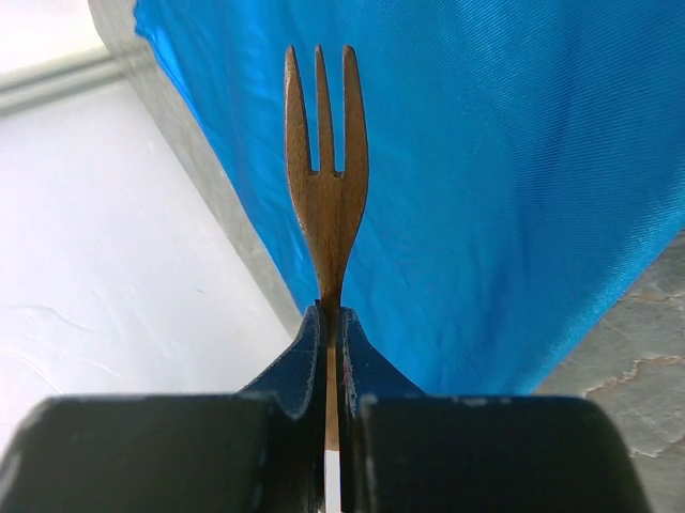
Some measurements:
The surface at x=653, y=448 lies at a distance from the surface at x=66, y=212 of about 52.1cm.
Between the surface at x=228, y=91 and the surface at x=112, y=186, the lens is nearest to the surface at x=228, y=91.
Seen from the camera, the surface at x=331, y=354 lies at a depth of 10.5cm.
